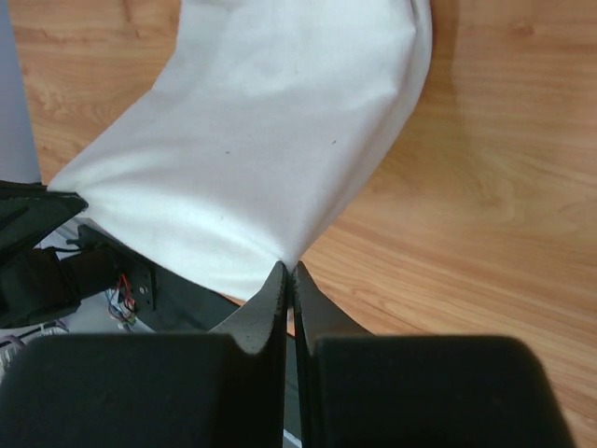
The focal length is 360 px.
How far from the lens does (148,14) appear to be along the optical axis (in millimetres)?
349

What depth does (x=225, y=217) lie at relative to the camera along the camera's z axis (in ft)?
0.549

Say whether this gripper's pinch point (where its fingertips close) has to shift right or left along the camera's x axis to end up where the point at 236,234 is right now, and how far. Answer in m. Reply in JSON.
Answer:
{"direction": "left", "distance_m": 0.025}

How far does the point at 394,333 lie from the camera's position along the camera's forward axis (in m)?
0.274

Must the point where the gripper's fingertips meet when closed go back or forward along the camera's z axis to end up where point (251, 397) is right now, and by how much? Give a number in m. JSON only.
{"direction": "back", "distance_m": 0.104}

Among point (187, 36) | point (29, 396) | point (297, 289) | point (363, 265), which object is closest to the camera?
point (29, 396)

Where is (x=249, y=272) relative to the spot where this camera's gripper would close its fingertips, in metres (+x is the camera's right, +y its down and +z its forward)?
(-0.019, 0.002, 0.012)

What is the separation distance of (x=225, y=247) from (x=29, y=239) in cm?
18.4

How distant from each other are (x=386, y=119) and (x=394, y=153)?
0.187 feet

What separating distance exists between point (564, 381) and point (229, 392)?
10.04 inches

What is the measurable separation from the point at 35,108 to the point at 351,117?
60.0 centimetres

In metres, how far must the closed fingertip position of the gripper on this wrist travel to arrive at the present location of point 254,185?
0.052

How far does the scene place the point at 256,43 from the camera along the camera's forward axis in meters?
0.255

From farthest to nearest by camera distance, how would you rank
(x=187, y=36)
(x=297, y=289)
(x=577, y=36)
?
(x=187, y=36)
(x=577, y=36)
(x=297, y=289)

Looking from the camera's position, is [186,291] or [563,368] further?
[186,291]

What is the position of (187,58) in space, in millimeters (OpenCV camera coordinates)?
(-88, -135, 295)

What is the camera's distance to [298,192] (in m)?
0.163

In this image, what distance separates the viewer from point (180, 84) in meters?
0.288

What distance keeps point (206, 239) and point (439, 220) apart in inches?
5.76

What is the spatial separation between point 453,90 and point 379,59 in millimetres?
47

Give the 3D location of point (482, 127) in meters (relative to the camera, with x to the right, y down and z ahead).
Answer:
(0.106, -0.054, 0.202)

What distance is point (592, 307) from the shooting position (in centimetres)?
19.2

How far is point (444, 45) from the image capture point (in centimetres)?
20.3

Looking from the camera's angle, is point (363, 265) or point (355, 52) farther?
point (363, 265)

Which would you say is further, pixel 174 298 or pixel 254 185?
pixel 174 298

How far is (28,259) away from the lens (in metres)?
0.416

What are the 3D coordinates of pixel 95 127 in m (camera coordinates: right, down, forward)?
(-0.262, -0.125, 0.472)
